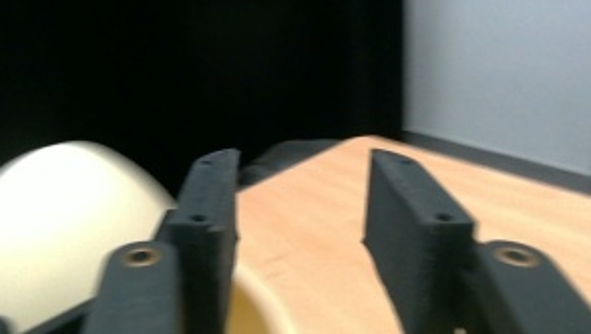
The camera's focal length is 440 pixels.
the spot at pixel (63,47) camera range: 1188mm
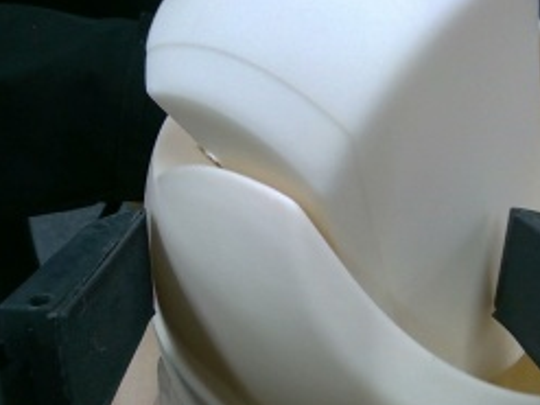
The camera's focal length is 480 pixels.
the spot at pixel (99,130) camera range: 235mm
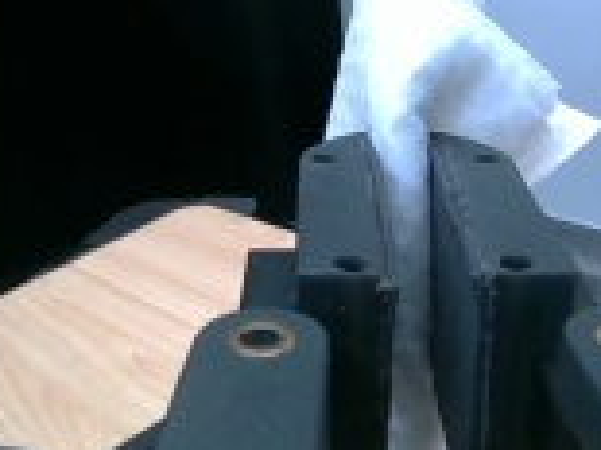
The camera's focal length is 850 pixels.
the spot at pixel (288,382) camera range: 66mm
